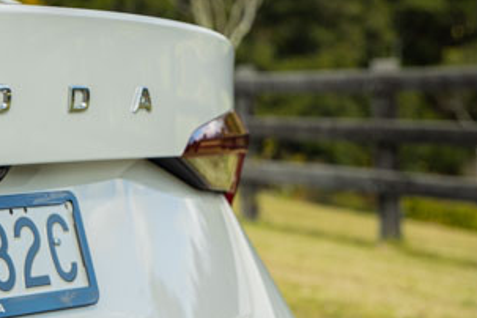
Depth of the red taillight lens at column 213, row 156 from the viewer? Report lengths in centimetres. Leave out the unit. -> 193.9
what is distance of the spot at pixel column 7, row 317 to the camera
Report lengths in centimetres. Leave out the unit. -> 179.6
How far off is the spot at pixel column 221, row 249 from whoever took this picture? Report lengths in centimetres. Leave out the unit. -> 194.5
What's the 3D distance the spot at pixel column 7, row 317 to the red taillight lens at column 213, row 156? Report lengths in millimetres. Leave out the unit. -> 373
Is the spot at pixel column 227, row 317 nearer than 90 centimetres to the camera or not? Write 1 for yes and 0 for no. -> 0
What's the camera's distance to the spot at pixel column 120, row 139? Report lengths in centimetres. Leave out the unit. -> 185.3
